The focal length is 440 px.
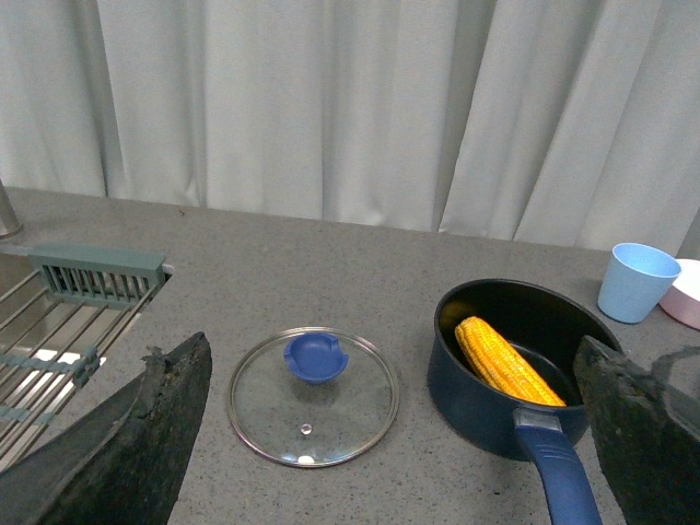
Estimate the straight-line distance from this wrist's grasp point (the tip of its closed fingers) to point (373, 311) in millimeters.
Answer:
452

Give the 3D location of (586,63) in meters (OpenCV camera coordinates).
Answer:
(0.302, -0.262, 0.551)

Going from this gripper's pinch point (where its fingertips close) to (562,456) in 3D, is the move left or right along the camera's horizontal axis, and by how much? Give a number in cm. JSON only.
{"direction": "right", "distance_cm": 13.3}

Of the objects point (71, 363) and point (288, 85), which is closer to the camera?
point (71, 363)

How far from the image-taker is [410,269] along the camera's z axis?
63.6cm

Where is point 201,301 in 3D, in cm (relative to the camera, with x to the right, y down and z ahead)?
(-18.6, 4.0, 54.9)

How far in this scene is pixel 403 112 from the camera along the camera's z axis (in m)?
0.617

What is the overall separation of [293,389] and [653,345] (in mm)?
441

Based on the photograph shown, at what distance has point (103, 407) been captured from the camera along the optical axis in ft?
0.238

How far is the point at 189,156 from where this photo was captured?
732mm

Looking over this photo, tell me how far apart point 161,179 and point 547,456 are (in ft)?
2.295

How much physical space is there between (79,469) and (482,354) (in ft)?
1.317

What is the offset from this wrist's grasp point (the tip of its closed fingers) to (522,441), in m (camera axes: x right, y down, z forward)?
(0.115, 0.107, 0.214)

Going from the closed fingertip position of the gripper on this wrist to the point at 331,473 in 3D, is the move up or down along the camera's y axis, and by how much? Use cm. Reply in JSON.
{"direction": "down", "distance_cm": 15.3}

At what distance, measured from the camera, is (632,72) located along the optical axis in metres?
0.559

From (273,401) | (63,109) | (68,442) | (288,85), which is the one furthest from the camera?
(63,109)

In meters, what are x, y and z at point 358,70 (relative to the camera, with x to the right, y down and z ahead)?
(0.012, -0.282, 0.615)

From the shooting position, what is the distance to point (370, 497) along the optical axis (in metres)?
0.351

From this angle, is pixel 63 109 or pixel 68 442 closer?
pixel 68 442

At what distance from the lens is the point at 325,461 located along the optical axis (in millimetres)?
372

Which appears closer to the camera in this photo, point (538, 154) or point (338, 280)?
point (338, 280)

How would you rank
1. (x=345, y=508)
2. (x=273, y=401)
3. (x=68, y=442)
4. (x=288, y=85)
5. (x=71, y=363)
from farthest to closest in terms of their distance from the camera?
(x=288, y=85) > (x=71, y=363) > (x=273, y=401) > (x=345, y=508) > (x=68, y=442)

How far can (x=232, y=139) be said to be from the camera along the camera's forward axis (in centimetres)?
68.9

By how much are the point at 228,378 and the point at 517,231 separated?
514mm

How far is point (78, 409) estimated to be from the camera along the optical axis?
409 millimetres

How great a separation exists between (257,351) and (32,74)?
1.877 feet

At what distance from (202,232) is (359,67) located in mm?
343
